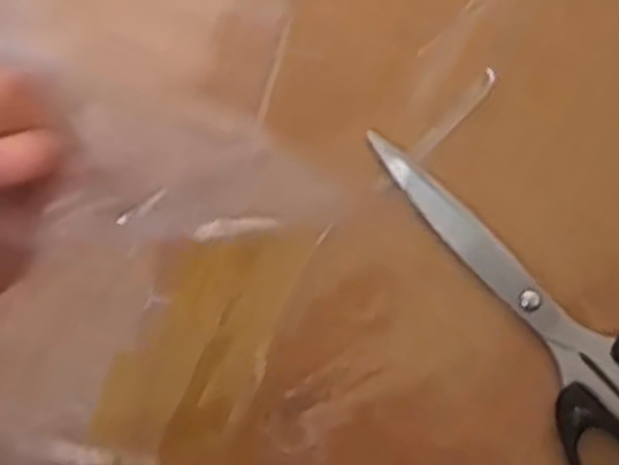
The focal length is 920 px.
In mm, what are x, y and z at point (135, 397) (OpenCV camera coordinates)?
(-66, 63, 385)

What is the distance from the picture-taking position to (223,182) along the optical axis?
1.258 ft

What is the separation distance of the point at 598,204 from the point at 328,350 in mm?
125

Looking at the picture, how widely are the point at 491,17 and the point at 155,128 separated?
0.146m

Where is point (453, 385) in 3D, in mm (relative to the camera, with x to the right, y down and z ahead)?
(58, 61, 371)

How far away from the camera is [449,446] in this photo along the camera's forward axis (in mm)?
370

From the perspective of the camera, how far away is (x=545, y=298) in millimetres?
361

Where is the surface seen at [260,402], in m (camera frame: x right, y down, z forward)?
(-0.018, 0.067, 0.382)

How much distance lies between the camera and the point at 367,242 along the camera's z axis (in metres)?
0.377

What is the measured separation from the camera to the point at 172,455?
382mm

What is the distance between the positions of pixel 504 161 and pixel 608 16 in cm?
7.8

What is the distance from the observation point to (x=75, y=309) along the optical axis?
39.1 centimetres

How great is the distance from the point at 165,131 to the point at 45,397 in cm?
11.2

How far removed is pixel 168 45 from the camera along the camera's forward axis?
15.30 inches

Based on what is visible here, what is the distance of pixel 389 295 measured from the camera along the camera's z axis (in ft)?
1.235

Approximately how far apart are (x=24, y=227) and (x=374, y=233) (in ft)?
0.478

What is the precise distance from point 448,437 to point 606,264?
0.094 metres

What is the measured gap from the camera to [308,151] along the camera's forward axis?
0.382 meters
